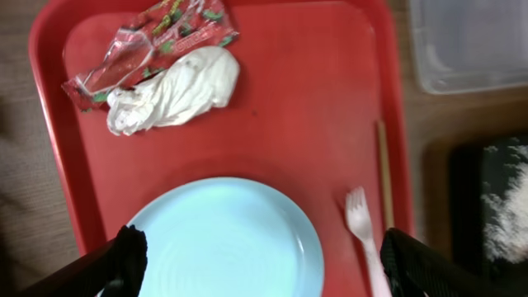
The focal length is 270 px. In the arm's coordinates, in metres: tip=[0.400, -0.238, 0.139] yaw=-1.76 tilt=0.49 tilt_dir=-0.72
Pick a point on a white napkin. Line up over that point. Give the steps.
White napkin: at (191, 87)
Spot straight below the gripper: (220, 182)
Error right in the picture ≈ -0.023 m
Error up in the picture ≈ 0.076 m
Picture right, in the arm's axes = (cos(yaw), sin(yaw)) = (cos(-1.76), sin(-1.76)) = (-0.188, -0.982)
Picture up, in the arm's axes = (-sin(yaw), cos(yaw)) = (0.982, -0.188)
Move = error right × picture right + error up × picture up = -0.023 × (-0.188, -0.982) + 0.076 × (0.982, -0.188) = (0.079, 0.008) m
New position = tip + move = (0.400, -0.238) + (0.079, 0.008) = (0.479, -0.230) m
Length of the move = √(0.079² + 0.008²) = 0.079 m
Lined up to begin with (within 0.02 m)? 0.079 ≥ 0.02, so no
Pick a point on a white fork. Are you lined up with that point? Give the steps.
White fork: at (358, 215)
Spot straight below the gripper: (220, 182)
Error right in the picture ≈ 0.140 m
Error up in the picture ≈ -0.038 m
Picture right, in the arm's axes = (cos(yaw), sin(yaw)) = (cos(-1.76), sin(-1.76)) = (-0.188, -0.982)
Picture up, in the arm's axes = (-sin(yaw), cos(yaw)) = (0.982, -0.188)
Move = error right × picture right + error up × picture up = 0.140 × (-0.188, -0.982) + (-0.038) × (0.982, -0.188) = (-0.064, -0.130) m
New position = tip + move = (0.400, -0.238) + (-0.064, -0.130) = (0.336, -0.368) m
Length of the move = √((-0.064)² + (-0.130)²) = 0.145 m
Lined up (within 0.02 m)? 0.145 ≥ 0.02, so no
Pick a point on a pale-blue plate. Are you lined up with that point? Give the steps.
Pale-blue plate: at (233, 242)
Spot straight below the gripper: (220, 182)
Error right in the picture ≈ 0.014 m
Error up in the picture ≈ -0.055 m
Picture right, in the arm's axes = (cos(yaw), sin(yaw)) = (cos(-1.76), sin(-1.76)) = (-0.188, -0.982)
Picture up, in the arm's axes = (-sin(yaw), cos(yaw)) = (0.982, -0.188)
Move = error right × picture right + error up × picture up = 0.014 × (-0.188, -0.982) + (-0.055) × (0.982, -0.188) = (-0.057, -0.003) m
New position = tip + move = (0.400, -0.238) + (-0.057, -0.003) = (0.343, -0.241) m
Length of the move = √((-0.057)² + (-0.003)²) = 0.057 m
Lined up (within 0.02 m)? 0.057 ≥ 0.02, so no
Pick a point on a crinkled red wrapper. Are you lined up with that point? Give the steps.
Crinkled red wrapper: at (184, 25)
Spot straight below the gripper: (220, 182)
Error right in the picture ≈ -0.029 m
Error up in the picture ≈ 0.127 m
Picture right, in the arm's axes = (cos(yaw), sin(yaw)) = (cos(-1.76), sin(-1.76)) = (-0.188, -0.982)
Picture up, in the arm's axes = (-sin(yaw), cos(yaw)) = (0.982, -0.188)
Move = error right × picture right + error up × picture up = -0.029 × (-0.188, -0.982) + 0.127 × (0.982, -0.188) = (0.130, 0.005) m
New position = tip + move = (0.400, -0.238) + (0.130, 0.005) = (0.530, -0.233) m
Length of the move = √(0.130² + 0.005²) = 0.130 m
Lined up (within 0.02 m)? 0.130 ≥ 0.02, so no
